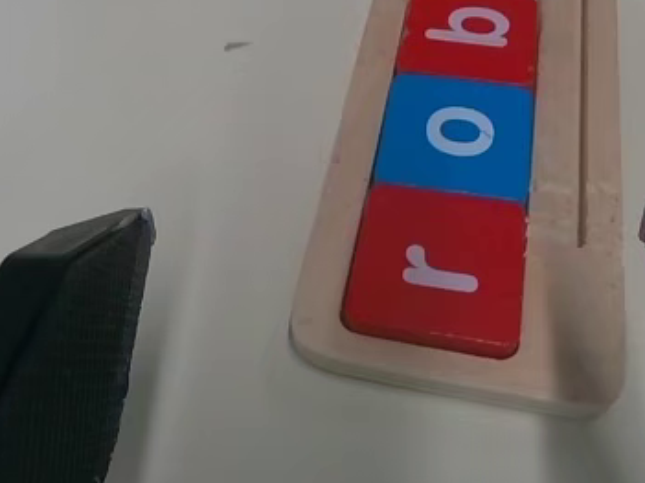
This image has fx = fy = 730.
Q1. How much distance separates the camera from the surface at (397, 138) in centimeters? Digits only.
A1. 15.1

Q2. What is the range offset of the surface at (460, 39) behind the surface at (118, 243) in centimeters? Digits only.
A2. 7.1

Q3. From where this photo was taken, how far away is the surface at (92, 436) in centimeters? Digits only.
A3. 8.4

Q4. What's the depth to the surface at (304, 461) in centimeters? Digits only.
A4. 12.9

Q5. How much further from the camera does the surface at (489, 371) appear to be than the surface at (6, 384) in centimeters? Digits only.
A5. 6.2

Q6. For the log: distance between the surface at (460, 39) and the surface at (118, 243) in centimeters? Digits only.
A6. 10.3

